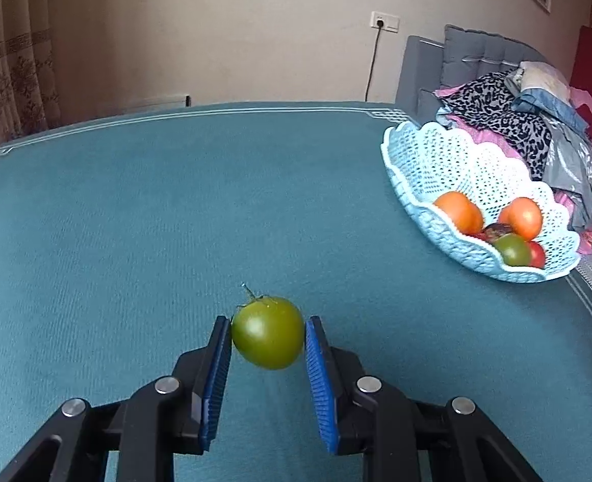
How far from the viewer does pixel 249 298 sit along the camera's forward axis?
19.0 centimetres

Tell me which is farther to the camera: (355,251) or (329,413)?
(355,251)

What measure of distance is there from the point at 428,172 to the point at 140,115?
0.384 metres

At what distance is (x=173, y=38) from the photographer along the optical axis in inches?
40.68

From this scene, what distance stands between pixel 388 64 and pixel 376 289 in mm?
1659

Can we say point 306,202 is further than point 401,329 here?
Yes

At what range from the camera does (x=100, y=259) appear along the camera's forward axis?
0.190m

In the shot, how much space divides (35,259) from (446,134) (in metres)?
0.416

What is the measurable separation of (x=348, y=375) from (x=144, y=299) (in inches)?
5.45

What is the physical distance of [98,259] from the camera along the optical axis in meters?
0.190

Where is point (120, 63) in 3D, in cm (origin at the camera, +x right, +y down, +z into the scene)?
(-70.8, -75.0, 100.6)

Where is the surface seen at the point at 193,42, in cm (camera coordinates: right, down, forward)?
(-40.8, -83.8, 108.1)

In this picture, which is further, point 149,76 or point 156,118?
point 149,76

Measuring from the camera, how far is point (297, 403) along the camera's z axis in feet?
0.478

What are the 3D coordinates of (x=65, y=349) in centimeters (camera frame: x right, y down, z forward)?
(-13.1, 6.2, 13.7)

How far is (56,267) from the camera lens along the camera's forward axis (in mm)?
175

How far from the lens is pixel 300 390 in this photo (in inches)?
5.96

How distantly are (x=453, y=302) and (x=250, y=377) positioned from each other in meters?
0.156

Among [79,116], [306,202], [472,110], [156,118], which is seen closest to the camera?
[306,202]

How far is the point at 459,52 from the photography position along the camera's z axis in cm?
127.6

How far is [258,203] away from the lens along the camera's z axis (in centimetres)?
26.3

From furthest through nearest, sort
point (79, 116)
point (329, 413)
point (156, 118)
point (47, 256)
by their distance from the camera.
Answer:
point (79, 116), point (156, 118), point (47, 256), point (329, 413)

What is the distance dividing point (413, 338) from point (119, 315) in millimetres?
183
